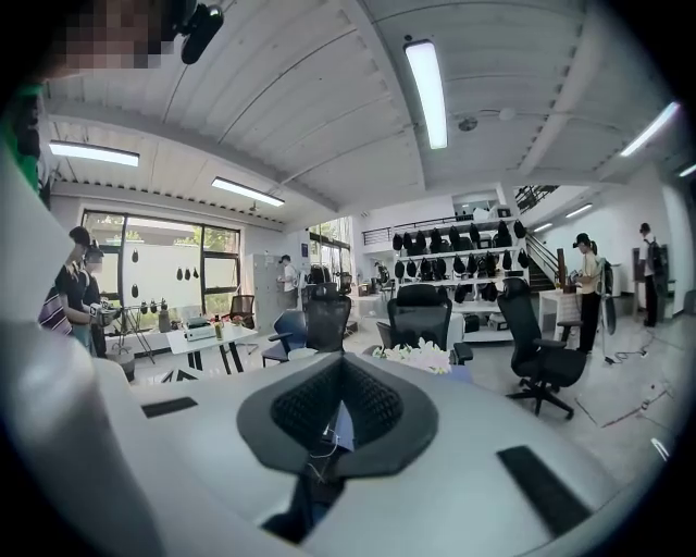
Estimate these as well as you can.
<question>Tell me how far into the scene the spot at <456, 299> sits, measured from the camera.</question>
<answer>81.4 inches</answer>
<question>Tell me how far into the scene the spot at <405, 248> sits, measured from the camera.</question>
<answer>98.4 inches</answer>
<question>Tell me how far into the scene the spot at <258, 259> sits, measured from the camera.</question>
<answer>140.4 inches</answer>
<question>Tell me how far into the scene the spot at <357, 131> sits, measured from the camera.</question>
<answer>62.8 inches</answer>
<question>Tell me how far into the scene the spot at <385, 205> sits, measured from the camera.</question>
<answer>126.2 inches</answer>
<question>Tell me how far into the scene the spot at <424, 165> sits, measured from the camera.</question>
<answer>88.3 inches</answer>
